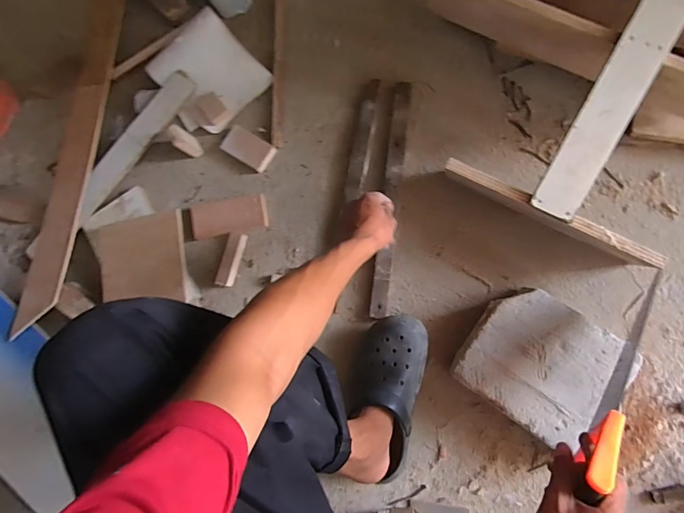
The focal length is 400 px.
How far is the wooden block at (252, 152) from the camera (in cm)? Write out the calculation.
Opposite edges: (226, 134), (270, 163)
True span ≈ 10.2 cm
Span in the image = √((270 - 226)² + (163 - 134)²) = 53 px
Depth = focal length × true span / span in the image = 400 × 10.2 / 53 = 77.0 cm
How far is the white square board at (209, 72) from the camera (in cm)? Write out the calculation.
Opposite edges: (175, 37), (243, 109)
True span ≈ 19.4 cm
Span in the image = √((243 - 175)² + (109 - 37)²) = 99 px
Depth = focal length × true span / span in the image = 400 × 19.4 / 99 = 78.4 cm
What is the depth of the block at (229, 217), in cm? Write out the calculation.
Opposite edges: (190, 222), (267, 210)
True span ≈ 15.2 cm
Span in the image = √((267 - 190)² + (222 - 210)²) = 78 px
Depth = focal length × true span / span in the image = 400 × 15.2 / 78 = 77.9 cm
